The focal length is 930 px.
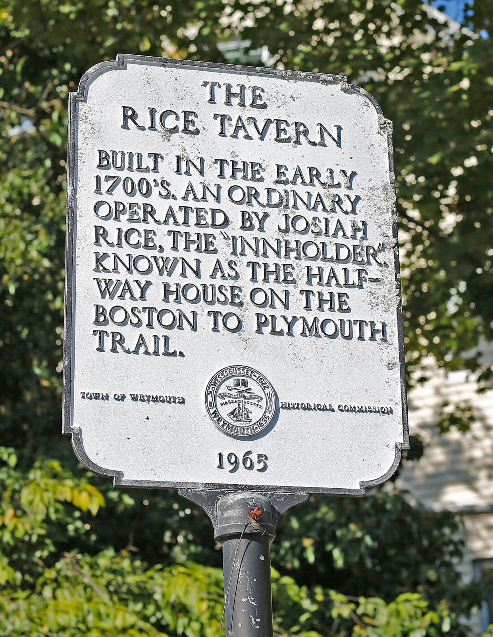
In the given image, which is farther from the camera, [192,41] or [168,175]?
[192,41]

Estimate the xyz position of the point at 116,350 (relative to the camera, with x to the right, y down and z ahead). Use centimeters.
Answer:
(-52, 13, 368)

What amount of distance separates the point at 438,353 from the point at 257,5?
15.8 feet

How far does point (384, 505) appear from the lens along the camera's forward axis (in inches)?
400

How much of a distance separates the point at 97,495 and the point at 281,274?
4566 millimetres

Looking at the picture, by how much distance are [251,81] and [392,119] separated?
5.84 meters

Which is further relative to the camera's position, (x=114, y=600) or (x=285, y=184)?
(x=114, y=600)

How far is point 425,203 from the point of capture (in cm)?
1042

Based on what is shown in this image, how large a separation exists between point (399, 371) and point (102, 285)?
4.26ft

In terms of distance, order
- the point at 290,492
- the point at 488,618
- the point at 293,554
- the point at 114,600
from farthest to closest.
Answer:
the point at 488,618 > the point at 293,554 > the point at 114,600 > the point at 290,492

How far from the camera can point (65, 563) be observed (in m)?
8.58

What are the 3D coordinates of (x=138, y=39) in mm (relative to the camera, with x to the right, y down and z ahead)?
(-1235, -3184, 10570)

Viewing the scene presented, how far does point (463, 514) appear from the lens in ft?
43.3

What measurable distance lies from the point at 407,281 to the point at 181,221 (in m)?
7.88

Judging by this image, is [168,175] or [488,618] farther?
[488,618]

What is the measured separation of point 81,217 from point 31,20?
23.1 feet

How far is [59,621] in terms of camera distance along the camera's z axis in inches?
288

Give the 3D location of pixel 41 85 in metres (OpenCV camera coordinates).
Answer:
(-2.44, -2.76, 10.98)

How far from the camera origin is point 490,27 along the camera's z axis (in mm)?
10070

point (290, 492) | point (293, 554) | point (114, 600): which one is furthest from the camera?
point (293, 554)

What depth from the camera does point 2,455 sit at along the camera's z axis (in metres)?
9.23

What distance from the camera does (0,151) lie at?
10633 mm

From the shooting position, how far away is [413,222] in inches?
436
